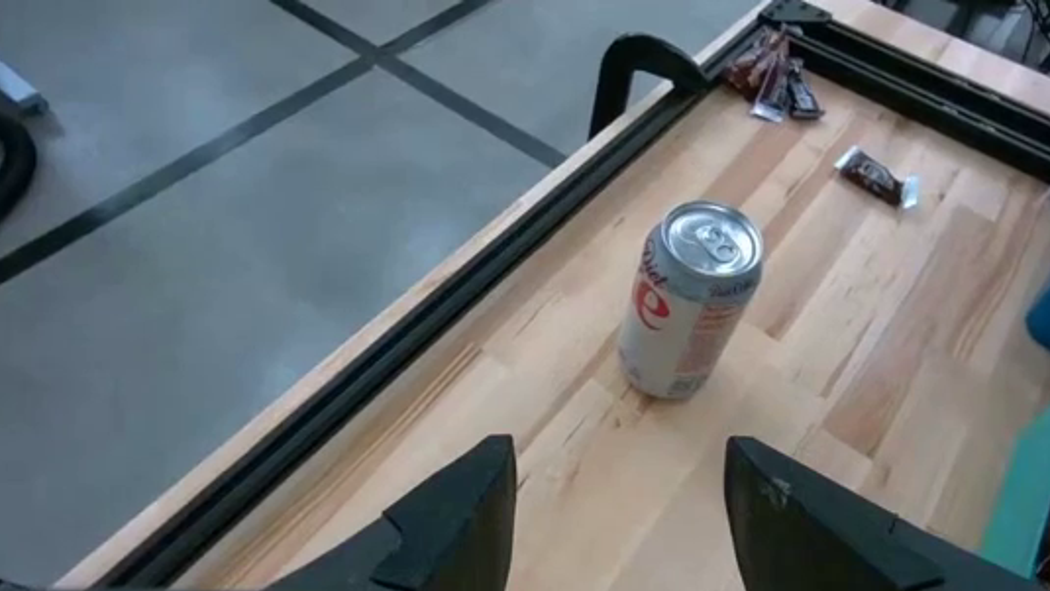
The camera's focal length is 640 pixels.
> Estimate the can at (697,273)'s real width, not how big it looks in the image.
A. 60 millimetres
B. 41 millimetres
A. 60 millimetres
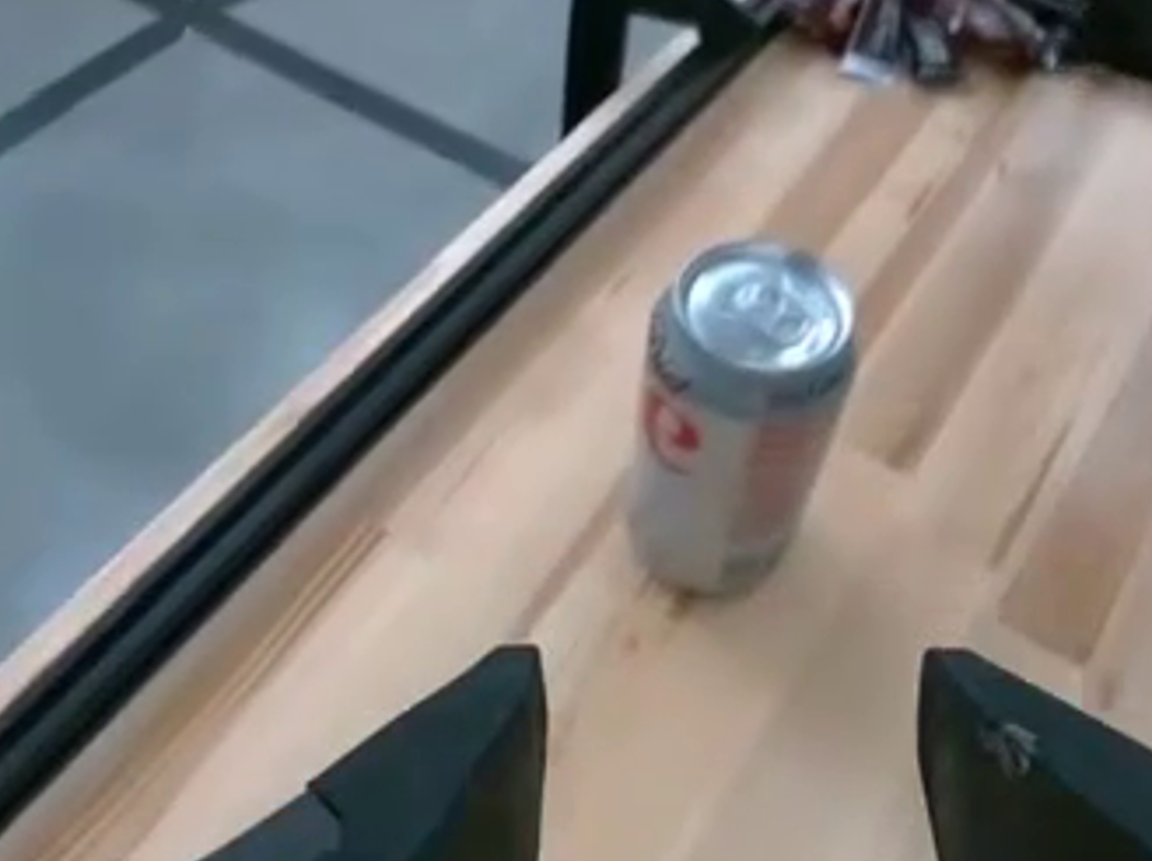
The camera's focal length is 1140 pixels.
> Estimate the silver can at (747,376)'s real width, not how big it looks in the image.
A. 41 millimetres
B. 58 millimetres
B. 58 millimetres
